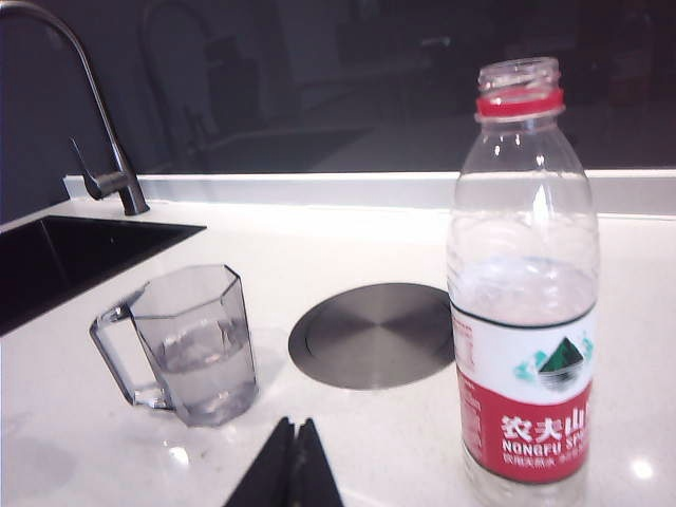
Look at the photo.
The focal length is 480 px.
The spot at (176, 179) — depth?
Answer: The distance between the camera and the spot at (176, 179) comes out to 100.5 centimetres.
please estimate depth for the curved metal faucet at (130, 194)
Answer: The scene depth at the curved metal faucet at (130, 194) is 103.1 centimetres.
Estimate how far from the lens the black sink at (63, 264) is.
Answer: Along the camera's viewing axis, the black sink at (63, 264) is 77.5 centimetres out.
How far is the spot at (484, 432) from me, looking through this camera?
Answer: The spot at (484, 432) sits 23.0 centimetres from the camera.
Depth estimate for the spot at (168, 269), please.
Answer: The estimated depth of the spot at (168, 269) from the camera is 66.3 centimetres.
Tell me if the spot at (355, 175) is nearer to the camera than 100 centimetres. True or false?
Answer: true
